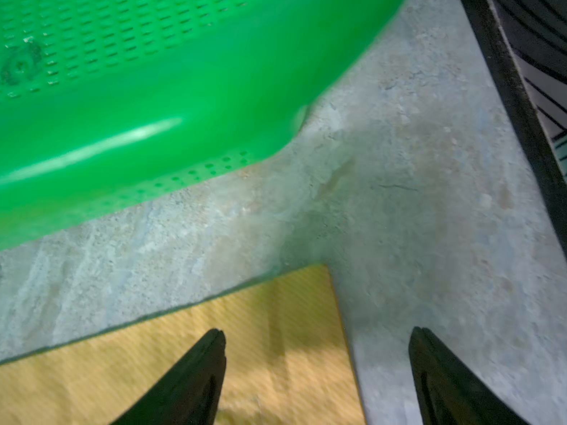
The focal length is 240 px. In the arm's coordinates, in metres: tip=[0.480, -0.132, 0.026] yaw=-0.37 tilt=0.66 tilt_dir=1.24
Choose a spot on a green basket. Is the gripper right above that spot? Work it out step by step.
Green basket: at (76, 57)
Going straight down, the gripper lands at: (314, 329)
Gap right in the image ≈ -0.139 m
Gap up in the image ≈ 0.137 m
Image right, in the arm's axes = (cos(yaw), sin(yaw)) = (cos(-0.37), sin(-0.37)) = (0.932, -0.362)
Image up, in the arm's axes = (-sin(yaw), cos(yaw)) = (0.362, 0.932)
Move = gap right × image right + gap up × image up = -0.139 × (0.932, -0.362) + 0.137 × (0.362, 0.932) = (-0.080, 0.178) m
Target = tip + move = (0.480, -0.132) + (-0.080, 0.178) = (0.400, 0.046) m
Length of the move = √((-0.080)² + 0.178²) = 0.195 m
Lined up (within 0.02 m)? 0.195 ≥ 0.02, so no
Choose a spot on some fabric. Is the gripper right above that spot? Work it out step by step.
Fabric: at (290, 382)
Going straight down, the gripper lands at: (314, 329)
Gap right in the image ≈ -0.011 m
Gap up in the image ≈ -0.022 m
Image right, in the arm's axes = (cos(yaw), sin(yaw)) = (cos(-0.37), sin(-0.37)) = (0.932, -0.362)
Image up, in the arm's axes = (-sin(yaw), cos(yaw)) = (0.362, 0.932)
Move = gap right × image right + gap up × image up = -0.011 × (0.932, -0.362) + (-0.022) × (0.362, 0.932) = (-0.018, -0.017) m
Target = tip + move = (0.480, -0.132) + (-0.018, -0.017) = (0.462, -0.149) m
Length of the move = √((-0.018)² + (-0.017)²) = 0.025 m
Lined up (within 0.02 m)? 0.025 ≥ 0.02, so no
